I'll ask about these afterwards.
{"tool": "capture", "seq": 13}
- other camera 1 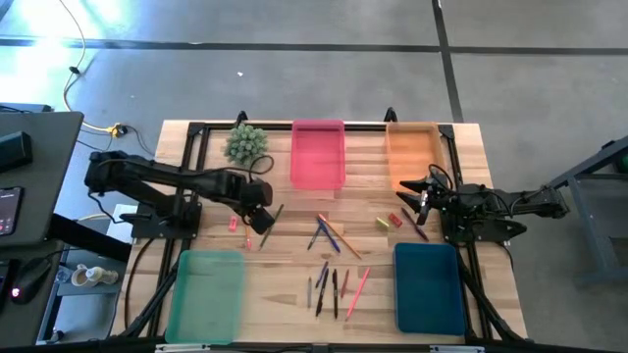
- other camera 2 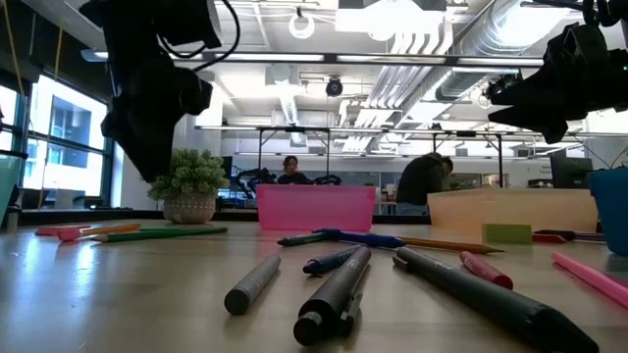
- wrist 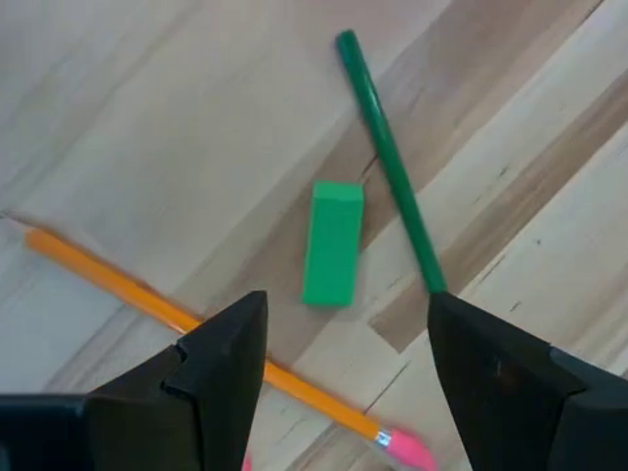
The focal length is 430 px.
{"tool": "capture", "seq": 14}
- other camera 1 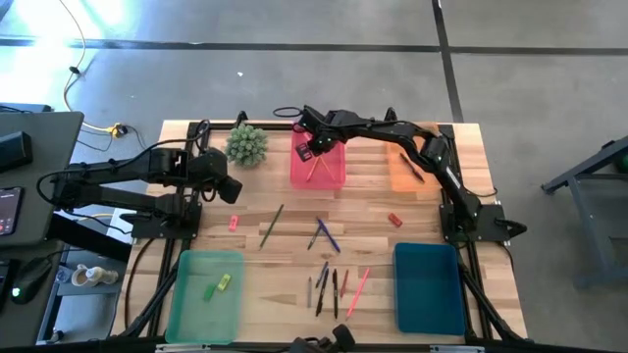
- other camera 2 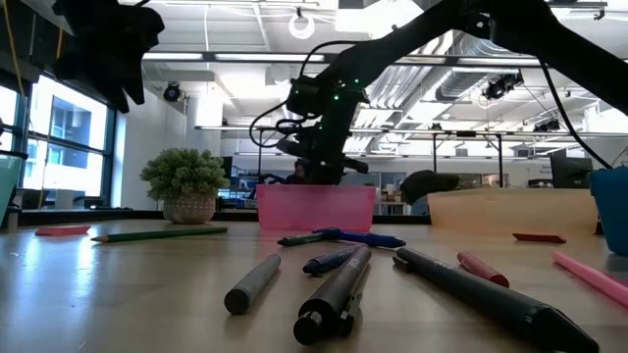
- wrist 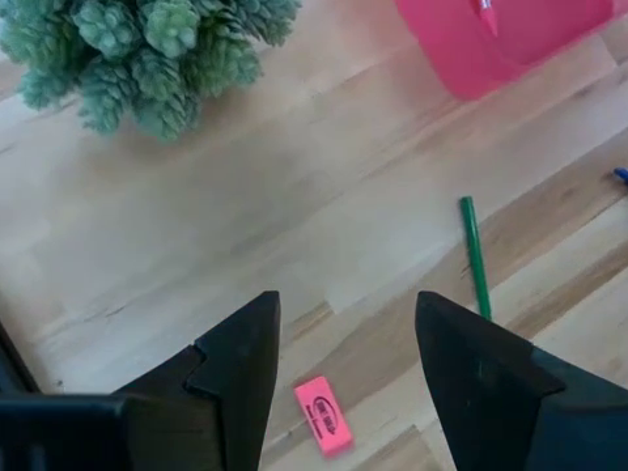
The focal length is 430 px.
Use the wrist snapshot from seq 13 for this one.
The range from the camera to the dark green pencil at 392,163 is 168 millimetres.
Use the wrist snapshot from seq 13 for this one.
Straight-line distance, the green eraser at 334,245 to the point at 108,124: 96 millimetres.
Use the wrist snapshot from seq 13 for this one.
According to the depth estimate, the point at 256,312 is 91 millimetres from the camera.
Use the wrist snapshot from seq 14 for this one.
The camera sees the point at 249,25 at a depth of 196 millimetres.
